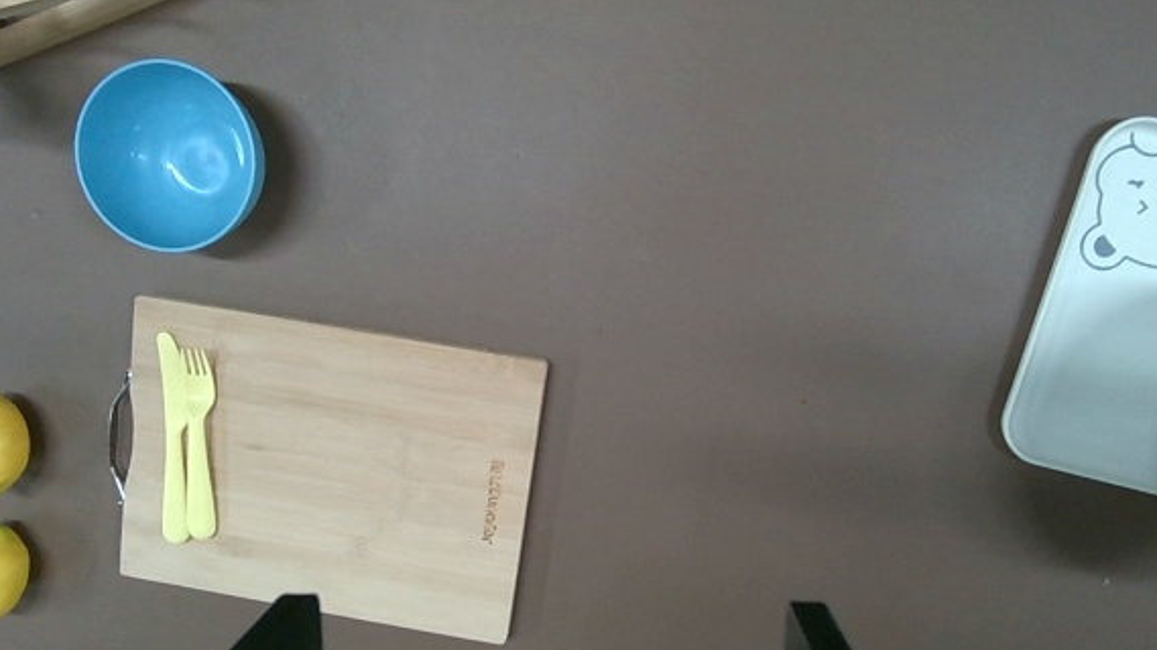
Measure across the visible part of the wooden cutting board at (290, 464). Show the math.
Physical size ≈ 32.5 cm
Endpoints: (132, 440), (527, 502)
Size in pixels = √((527 − 132)² + (502 − 440)²) = 400 px
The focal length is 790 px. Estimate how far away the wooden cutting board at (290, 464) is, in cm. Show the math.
Distance from the camera = focal length × physical size / size in pixels = 790 × 32.5 / 400 = 64.2 cm
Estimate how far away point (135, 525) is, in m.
0.645
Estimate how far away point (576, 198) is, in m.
0.596
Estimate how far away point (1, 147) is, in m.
0.613
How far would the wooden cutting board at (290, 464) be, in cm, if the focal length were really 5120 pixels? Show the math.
Distance from the camera = focal length × physical size / size in pixels = 5120 × 32.5 / 400 = 416.0 cm
